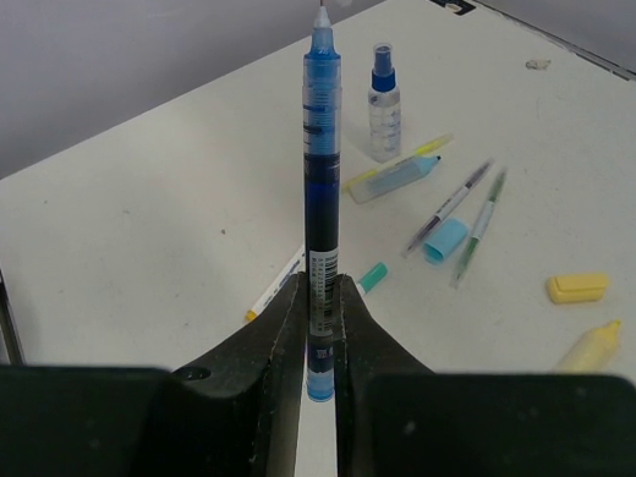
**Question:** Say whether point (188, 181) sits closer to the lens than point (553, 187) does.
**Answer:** No

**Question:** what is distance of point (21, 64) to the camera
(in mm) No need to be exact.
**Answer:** Approximately 569 mm

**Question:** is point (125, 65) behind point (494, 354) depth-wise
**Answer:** Yes

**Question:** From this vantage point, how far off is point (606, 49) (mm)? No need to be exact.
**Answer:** Approximately 595 mm

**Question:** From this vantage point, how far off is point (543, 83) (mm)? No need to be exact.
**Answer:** Approximately 564 mm

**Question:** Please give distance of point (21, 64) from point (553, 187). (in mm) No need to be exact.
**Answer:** Approximately 610 mm

